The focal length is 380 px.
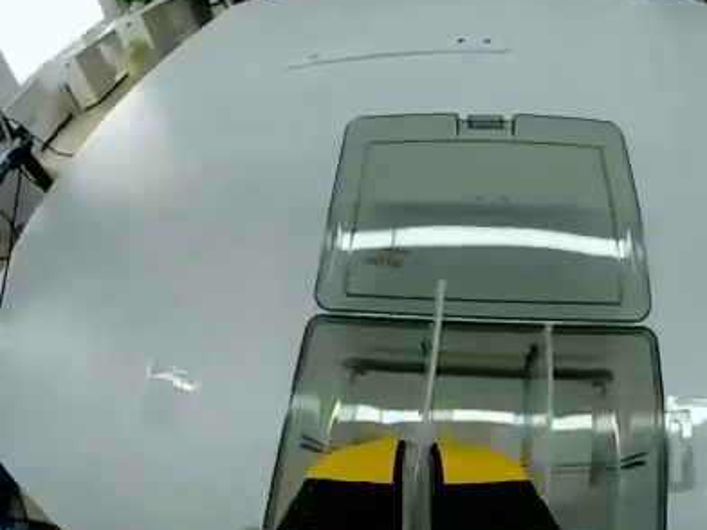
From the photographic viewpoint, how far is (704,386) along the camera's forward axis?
0.139 m

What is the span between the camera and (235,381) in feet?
0.730

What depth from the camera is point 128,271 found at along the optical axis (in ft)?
1.028

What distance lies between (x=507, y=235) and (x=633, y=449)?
0.126m

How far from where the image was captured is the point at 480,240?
0.184 m

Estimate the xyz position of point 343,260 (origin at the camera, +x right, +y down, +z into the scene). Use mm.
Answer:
(-5, -2, 196)

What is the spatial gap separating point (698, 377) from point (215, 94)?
61.9cm

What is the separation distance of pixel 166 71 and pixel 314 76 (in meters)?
0.471

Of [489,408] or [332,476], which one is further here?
[489,408]

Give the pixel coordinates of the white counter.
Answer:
(159, 193)

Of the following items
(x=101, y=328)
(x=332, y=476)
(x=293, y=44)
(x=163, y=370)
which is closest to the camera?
(x=332, y=476)

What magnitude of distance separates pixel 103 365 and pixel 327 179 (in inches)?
9.69

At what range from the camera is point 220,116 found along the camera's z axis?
1.443 ft

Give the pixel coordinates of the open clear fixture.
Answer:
[469,419]

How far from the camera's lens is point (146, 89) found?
64.3 centimetres

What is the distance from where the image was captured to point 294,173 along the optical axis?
32.4 cm

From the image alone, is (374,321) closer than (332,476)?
No

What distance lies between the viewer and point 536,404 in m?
0.169

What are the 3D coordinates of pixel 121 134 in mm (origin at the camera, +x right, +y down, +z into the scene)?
(-400, -219, 531)
